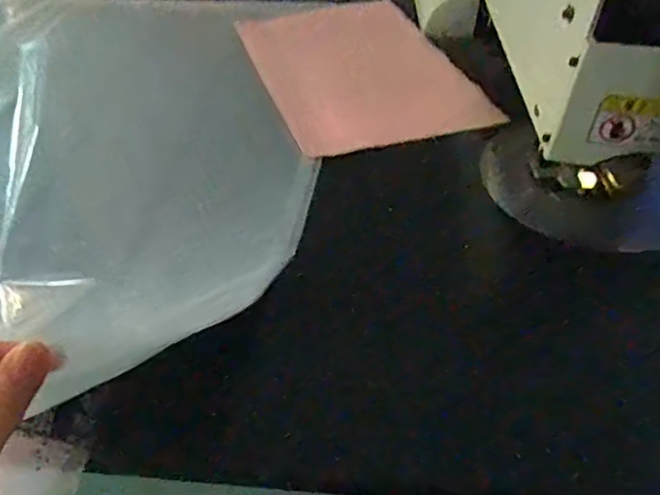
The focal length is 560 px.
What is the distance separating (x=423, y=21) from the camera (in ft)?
2.460

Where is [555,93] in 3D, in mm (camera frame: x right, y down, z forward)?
(162, -113, 438)

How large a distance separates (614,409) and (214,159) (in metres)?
0.383

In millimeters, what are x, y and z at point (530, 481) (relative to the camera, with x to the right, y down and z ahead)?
(141, 168, 417)

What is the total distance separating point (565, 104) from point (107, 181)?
0.380m

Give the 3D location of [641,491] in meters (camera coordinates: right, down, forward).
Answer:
(0.193, 0.153, 0.372)

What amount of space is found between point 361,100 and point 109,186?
10.63 inches

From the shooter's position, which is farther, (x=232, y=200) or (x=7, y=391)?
(x=232, y=200)

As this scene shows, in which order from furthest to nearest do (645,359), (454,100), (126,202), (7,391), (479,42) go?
(479,42), (454,100), (126,202), (645,359), (7,391)

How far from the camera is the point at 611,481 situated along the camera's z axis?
38.4 cm

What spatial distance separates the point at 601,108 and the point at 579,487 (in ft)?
0.852

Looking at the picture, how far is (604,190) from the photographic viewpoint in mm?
527

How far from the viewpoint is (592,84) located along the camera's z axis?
15.91 inches

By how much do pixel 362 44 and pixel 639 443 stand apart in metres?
0.493

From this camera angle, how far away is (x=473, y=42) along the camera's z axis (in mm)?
705

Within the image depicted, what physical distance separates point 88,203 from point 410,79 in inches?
13.83

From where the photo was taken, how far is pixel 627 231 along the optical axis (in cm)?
54.1

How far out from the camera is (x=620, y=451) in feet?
1.265

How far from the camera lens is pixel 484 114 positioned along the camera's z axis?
1.897ft

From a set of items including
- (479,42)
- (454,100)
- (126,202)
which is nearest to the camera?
(126,202)

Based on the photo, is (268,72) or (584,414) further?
(268,72)

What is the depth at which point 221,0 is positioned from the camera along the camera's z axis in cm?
83.6
